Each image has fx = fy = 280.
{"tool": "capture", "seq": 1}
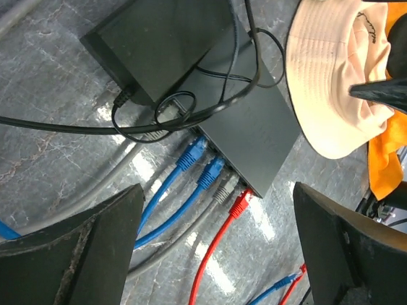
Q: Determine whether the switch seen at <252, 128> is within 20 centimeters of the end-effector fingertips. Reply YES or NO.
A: YES
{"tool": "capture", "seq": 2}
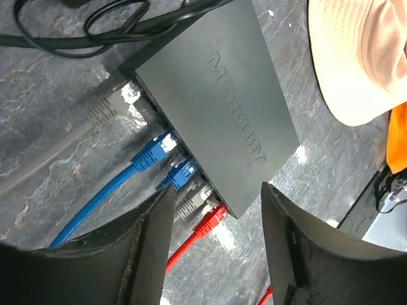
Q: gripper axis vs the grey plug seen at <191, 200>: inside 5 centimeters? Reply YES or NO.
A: NO
